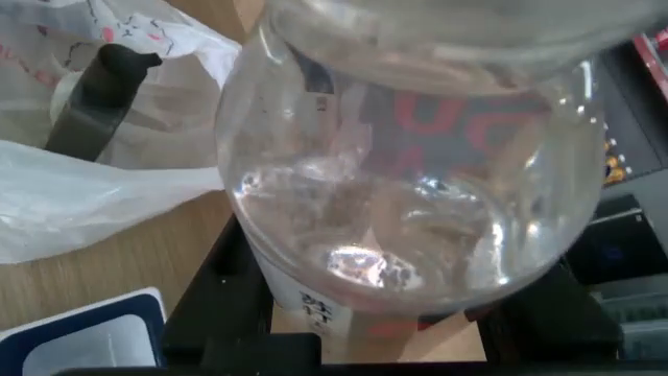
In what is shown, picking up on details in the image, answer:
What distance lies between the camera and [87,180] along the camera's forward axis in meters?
0.24

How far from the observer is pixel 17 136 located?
278 millimetres

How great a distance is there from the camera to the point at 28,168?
0.21 m

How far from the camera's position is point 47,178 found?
22.3 cm

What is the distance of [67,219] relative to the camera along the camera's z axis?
0.24 m

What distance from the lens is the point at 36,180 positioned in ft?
0.72

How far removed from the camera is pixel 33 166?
0.706 feet

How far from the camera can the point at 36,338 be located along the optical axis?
0.786 feet
